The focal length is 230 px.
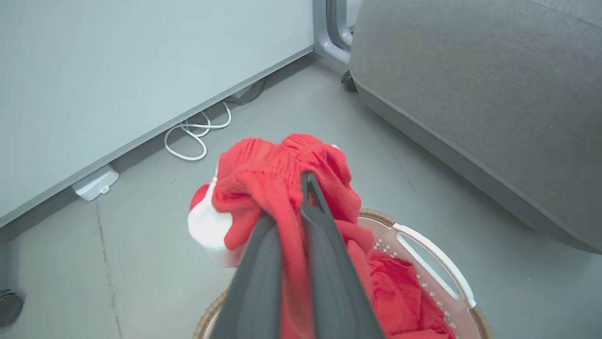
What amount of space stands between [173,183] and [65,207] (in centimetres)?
28.0

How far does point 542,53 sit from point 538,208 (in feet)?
0.718

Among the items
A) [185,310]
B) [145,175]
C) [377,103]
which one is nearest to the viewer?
[185,310]

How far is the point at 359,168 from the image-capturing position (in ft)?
1.760

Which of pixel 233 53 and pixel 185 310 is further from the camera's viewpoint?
pixel 233 53

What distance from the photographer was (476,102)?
327 mm

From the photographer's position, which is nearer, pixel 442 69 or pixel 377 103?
pixel 442 69

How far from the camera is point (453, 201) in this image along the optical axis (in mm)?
471

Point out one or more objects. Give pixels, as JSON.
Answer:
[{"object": "red fabric", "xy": [277, 174]}]

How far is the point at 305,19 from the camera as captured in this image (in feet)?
2.076

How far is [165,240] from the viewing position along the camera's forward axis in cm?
47.8

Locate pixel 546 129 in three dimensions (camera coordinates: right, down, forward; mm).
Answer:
(301, -40, 269)

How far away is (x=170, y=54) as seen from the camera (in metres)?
0.478

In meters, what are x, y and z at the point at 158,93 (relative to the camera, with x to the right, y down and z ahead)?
(-0.321, -0.155, 0.514)

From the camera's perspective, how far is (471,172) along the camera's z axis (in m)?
0.405

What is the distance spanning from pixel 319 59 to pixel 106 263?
2.656ft

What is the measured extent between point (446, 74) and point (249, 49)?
454 mm

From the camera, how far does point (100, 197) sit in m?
0.555
